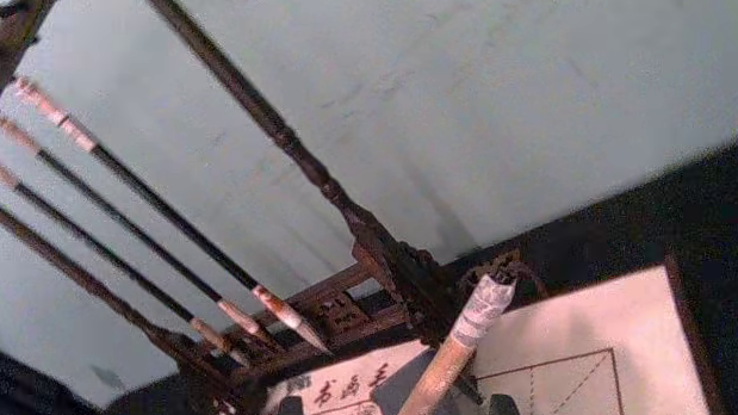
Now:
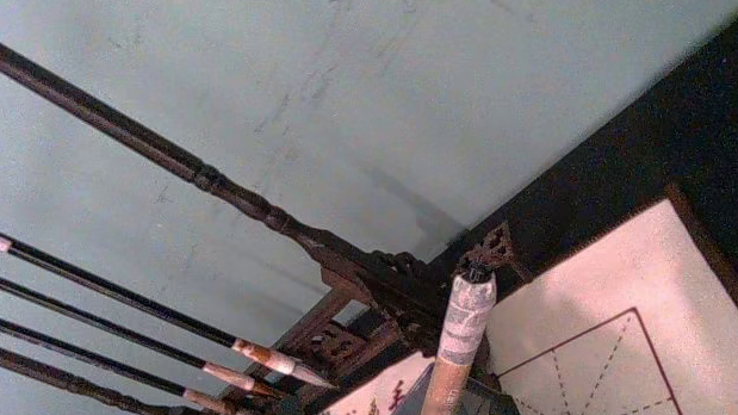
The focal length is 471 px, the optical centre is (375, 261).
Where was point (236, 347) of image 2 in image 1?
[256, 291]
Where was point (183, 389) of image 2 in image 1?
[191, 316]
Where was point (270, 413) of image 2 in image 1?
[259, 360]
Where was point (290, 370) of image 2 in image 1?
[296, 325]
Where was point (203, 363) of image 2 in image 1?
[218, 297]
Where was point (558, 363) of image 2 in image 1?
[533, 379]
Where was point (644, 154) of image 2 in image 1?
[654, 224]
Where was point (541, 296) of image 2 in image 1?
[531, 321]
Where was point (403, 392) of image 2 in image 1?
[386, 374]
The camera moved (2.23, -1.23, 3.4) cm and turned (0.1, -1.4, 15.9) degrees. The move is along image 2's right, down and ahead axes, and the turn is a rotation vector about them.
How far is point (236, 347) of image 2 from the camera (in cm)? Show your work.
Match in image 1: (256, 291)
Lens distortion: small
Without the rotation = (256, 291) rotated by (-0.1, 1.4, -15.9) degrees = (281, 321)
Disparity in x = 281 - 236 = 45 px
Pixels from centre = 281 - 375 = -94 px
Depth = (focal length * move right - pixels from centre * move ahead) / disparity = (471 * 2.23 - (-94) * 3.4) / 45 = (1050.33 - (-319.6)) / 45 = 1369.93 / 45 = 30.4 cm
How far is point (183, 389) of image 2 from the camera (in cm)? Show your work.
Match in image 1: (191, 316)
Lens distortion: small
Without the rotation = (191, 316) rotated by (-0.1, 1.4, -15.9) degrees = (226, 363)
Disparity in x = 226 - 183 = 43 px
Pixels from centre = 226 - 375 = -149 px
Depth = (focal length * move right - pixels from centre * move ahead) / disparity = (471 * 2.23 - (-149) * 3.4) / 43 = (1050.33 - (-506.6)) / 43 = 1556.93 / 43 = 36.2 cm
